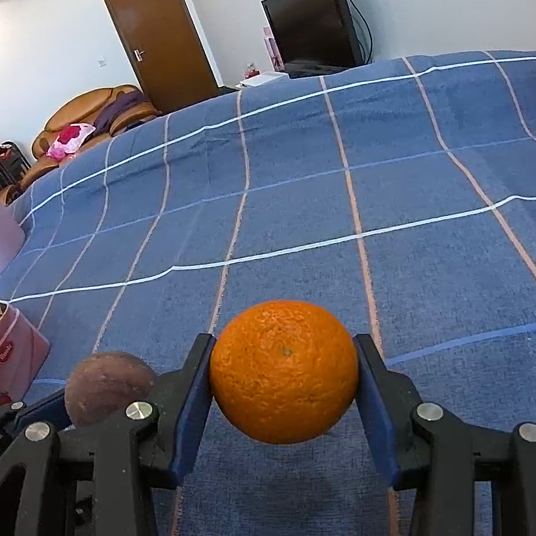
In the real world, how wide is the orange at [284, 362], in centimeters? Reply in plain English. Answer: The orange at [284, 362] is approximately 4 cm in width.
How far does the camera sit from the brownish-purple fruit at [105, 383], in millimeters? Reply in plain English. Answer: In camera coordinates, the brownish-purple fruit at [105, 383] has a depth of 126 mm.
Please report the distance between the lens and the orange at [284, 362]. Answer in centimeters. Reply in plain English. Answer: The orange at [284, 362] has a depth from the camera of 9 cm.
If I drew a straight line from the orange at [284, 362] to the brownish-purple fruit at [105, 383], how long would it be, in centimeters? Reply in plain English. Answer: In the real scene, the orange at [284, 362] and the brownish-purple fruit at [105, 383] are separated by 8 cm, point to point.
